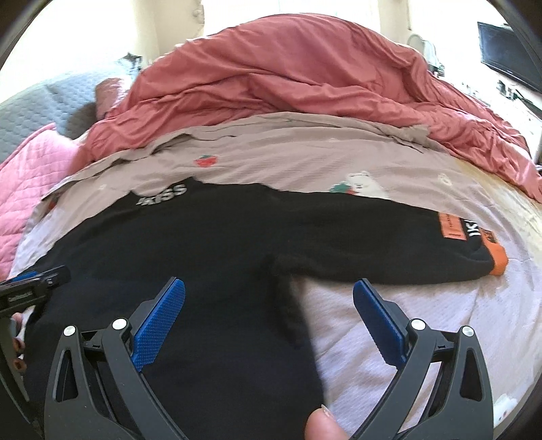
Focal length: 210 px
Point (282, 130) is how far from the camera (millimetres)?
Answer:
452 mm.
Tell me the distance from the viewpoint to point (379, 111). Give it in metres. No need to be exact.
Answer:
0.43 m.
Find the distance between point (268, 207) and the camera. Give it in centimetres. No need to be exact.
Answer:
27 cm.
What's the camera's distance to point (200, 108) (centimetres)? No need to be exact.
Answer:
52 cm.
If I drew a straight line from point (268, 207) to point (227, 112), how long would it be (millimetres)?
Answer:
430 mm.
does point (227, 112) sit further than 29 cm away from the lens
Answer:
Yes.
